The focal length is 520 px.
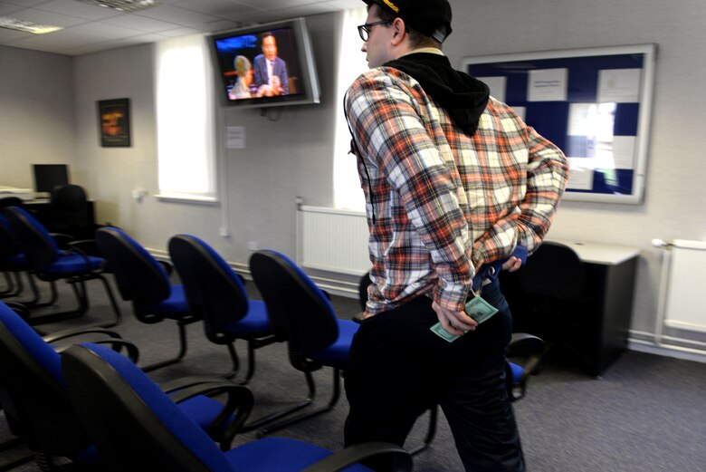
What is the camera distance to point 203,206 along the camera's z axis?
5629mm

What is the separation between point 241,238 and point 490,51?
3.01m

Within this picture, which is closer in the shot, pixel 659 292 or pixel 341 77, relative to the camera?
pixel 659 292

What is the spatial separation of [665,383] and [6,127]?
23.2 feet

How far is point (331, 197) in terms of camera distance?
465 centimetres

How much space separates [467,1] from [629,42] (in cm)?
114

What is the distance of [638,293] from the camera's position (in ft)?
10.9

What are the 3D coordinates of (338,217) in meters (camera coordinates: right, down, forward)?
(-0.12, -0.16, 4.47)

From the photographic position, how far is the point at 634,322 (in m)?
3.35

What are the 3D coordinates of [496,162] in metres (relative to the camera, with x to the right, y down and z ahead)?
(0.32, -0.16, 1.14)

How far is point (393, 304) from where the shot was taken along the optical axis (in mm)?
1085

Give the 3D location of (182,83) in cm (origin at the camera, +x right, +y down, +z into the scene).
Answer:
(-184, -164, 562)

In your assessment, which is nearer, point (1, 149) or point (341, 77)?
point (341, 77)

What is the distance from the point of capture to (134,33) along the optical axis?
5383 mm

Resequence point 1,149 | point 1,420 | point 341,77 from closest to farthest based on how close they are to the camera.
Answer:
point 1,420 < point 341,77 < point 1,149

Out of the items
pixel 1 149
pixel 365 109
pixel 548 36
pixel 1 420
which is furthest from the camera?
pixel 1 149

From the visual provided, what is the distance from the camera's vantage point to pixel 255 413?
2412 mm

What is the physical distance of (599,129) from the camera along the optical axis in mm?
3285

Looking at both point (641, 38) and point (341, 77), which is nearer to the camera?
point (641, 38)

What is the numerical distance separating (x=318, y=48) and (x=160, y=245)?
304 cm

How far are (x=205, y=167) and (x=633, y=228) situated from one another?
4105 millimetres

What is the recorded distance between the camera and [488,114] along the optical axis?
1.18 metres

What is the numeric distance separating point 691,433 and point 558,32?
2.47 m
